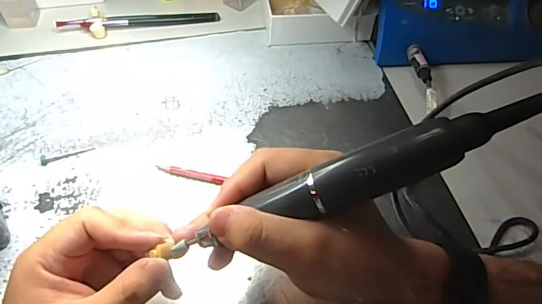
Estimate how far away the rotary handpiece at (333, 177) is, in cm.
22.7
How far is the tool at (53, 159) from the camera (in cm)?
41.2
